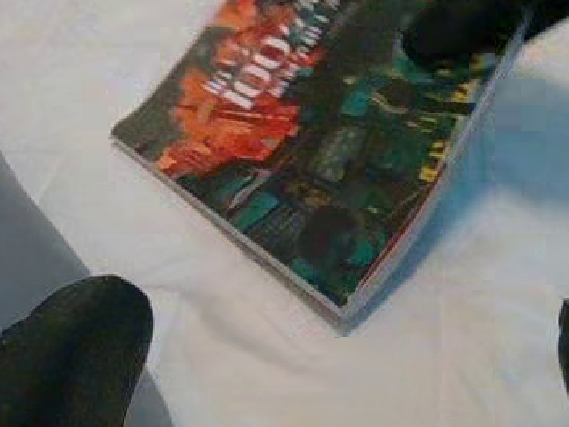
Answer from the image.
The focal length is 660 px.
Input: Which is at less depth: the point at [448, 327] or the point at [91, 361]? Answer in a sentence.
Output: I'd say the point at [91, 361].
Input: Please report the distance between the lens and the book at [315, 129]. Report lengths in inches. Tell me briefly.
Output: Estimated at 13.2 in.
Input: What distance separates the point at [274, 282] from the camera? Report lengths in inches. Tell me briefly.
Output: 12.7 in or so.
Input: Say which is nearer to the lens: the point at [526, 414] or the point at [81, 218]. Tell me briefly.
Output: The point at [526, 414].
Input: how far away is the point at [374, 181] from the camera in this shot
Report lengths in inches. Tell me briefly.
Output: Around 11.9 in.
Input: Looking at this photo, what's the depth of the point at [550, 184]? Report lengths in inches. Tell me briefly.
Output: Roughly 13.2 in.
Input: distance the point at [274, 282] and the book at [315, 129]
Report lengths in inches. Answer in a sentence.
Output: The distance is about 3.1 in.
